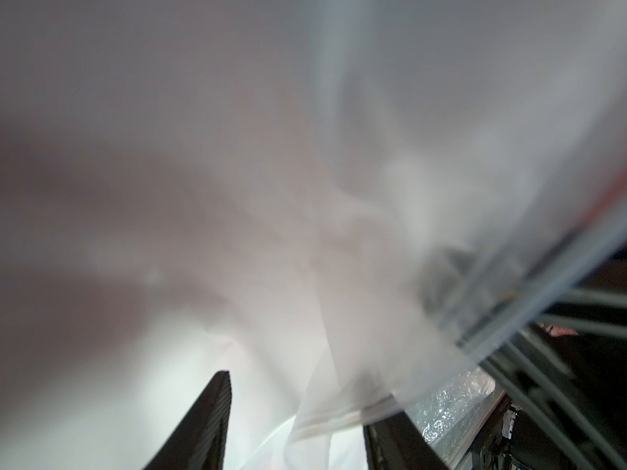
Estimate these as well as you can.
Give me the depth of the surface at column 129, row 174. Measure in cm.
11.1 centimetres

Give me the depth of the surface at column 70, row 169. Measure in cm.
9.7 centimetres

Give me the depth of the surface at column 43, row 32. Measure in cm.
9.2 centimetres

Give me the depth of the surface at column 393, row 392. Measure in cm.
19.9 centimetres

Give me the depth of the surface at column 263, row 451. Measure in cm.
15.5 centimetres

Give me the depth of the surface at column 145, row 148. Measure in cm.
11.4 centimetres

